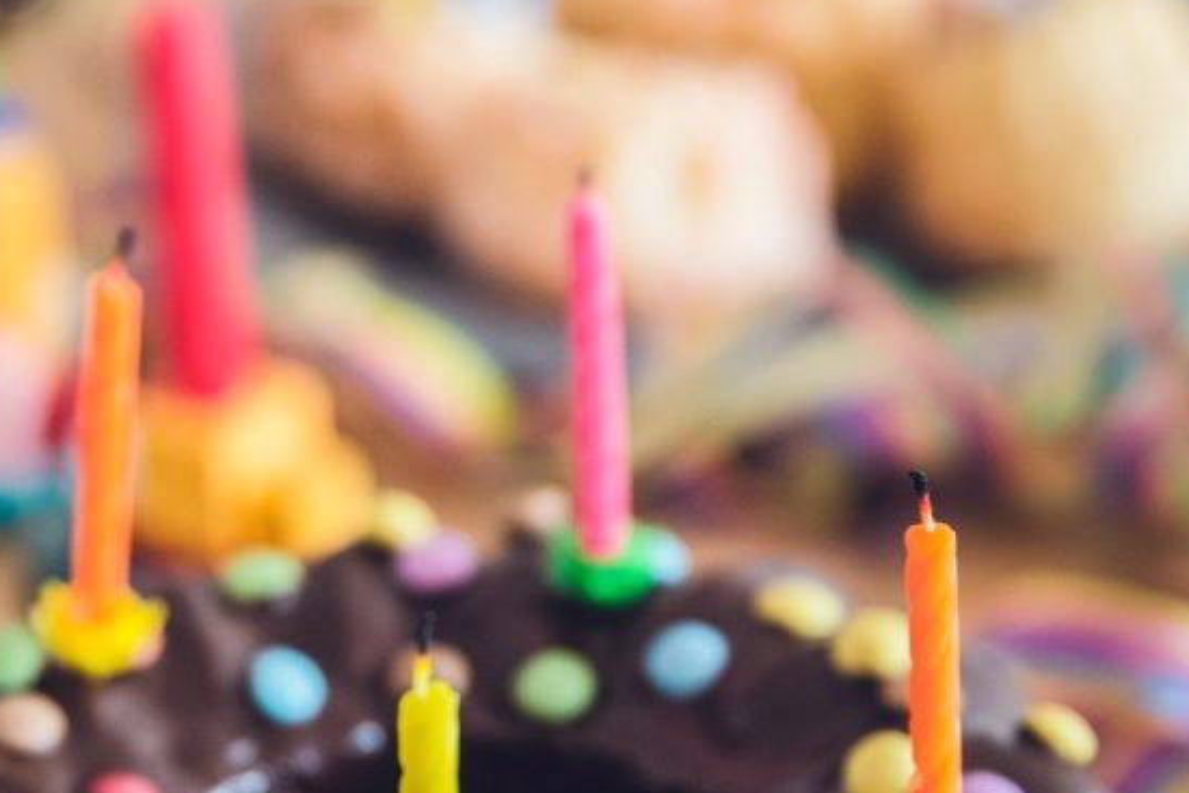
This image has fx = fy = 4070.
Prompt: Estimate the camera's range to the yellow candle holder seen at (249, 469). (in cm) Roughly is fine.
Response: approximately 79 centimetres

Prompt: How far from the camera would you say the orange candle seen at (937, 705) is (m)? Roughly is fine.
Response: approximately 0.50 metres

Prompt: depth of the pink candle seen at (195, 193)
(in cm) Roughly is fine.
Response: approximately 78 centimetres

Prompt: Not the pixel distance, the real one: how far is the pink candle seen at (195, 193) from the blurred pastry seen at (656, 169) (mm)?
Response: approximately 115 millimetres

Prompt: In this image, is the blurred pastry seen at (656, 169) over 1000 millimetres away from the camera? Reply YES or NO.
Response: NO

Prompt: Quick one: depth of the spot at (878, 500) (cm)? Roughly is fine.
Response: approximately 84 centimetres

